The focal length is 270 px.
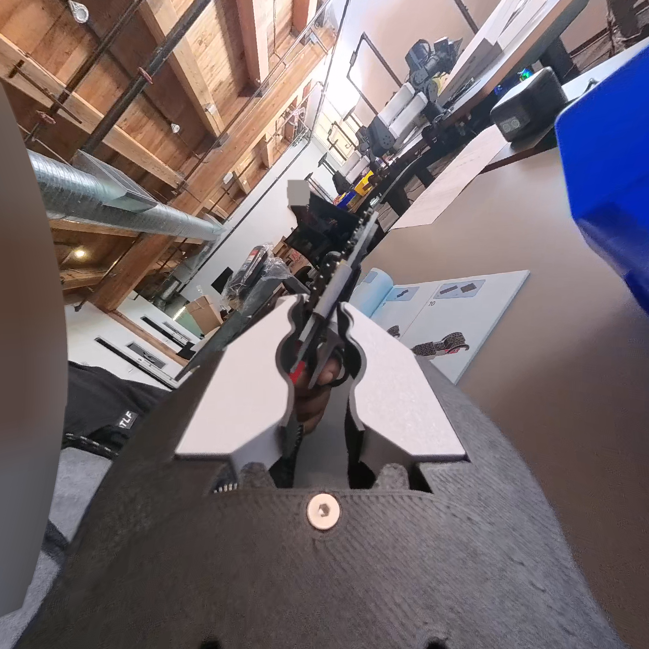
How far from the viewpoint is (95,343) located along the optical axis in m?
4.408

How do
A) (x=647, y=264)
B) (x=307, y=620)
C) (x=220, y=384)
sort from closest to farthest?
1. (x=307, y=620)
2. (x=220, y=384)
3. (x=647, y=264)

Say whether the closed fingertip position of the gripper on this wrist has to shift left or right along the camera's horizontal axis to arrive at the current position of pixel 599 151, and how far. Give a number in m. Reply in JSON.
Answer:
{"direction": "right", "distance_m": 0.140}

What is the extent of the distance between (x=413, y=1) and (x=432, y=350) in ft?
17.649

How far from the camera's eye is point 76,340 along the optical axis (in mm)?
4173

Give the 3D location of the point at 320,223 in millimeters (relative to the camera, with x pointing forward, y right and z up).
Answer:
(1836, -28, 683)

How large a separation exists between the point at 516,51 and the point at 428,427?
1353 millimetres

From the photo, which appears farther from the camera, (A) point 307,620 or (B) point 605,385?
(B) point 605,385

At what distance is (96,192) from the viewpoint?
8.148ft

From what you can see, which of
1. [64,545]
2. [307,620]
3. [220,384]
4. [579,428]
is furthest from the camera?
[64,545]

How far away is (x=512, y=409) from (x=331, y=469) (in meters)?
0.161

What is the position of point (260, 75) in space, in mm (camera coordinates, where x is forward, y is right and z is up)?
(4509, -1066, 4117)

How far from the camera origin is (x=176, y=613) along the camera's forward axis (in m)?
0.039

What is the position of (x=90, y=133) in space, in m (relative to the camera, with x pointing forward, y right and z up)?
(2.648, -2.273, 1.862)

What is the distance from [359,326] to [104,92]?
4.485 meters

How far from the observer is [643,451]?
11.3 cm

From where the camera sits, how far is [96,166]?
8.322ft

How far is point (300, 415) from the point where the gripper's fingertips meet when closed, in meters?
0.139

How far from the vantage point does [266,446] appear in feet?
0.223

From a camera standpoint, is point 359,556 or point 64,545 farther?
point 64,545

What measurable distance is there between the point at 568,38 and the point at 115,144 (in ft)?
17.173

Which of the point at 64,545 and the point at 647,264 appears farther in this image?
the point at 64,545

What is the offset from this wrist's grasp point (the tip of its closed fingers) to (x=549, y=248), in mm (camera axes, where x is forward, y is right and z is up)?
(74, 189, 48)

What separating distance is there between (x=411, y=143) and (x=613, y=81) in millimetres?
1674

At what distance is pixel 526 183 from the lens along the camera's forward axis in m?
0.320

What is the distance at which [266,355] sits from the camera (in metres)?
0.093

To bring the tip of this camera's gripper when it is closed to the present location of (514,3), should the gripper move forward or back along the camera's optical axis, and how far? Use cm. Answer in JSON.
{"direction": "forward", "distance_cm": 93.3}
